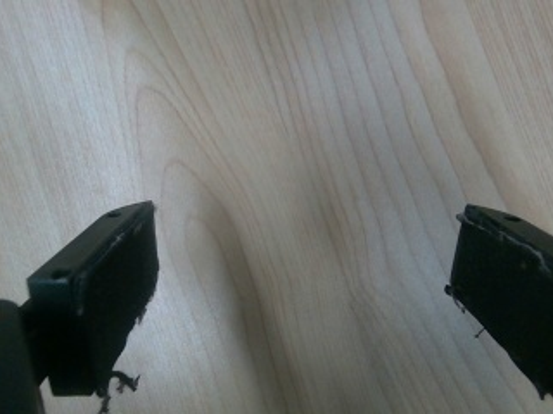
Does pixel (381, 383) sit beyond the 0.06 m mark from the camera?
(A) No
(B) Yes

B

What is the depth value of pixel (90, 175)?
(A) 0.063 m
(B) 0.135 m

B

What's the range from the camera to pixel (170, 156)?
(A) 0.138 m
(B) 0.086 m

A

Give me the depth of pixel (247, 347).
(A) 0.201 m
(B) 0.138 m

B

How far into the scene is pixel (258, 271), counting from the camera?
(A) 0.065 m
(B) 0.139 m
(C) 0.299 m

B

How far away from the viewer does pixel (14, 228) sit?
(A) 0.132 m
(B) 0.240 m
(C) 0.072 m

A

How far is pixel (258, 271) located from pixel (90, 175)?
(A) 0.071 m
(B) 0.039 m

A

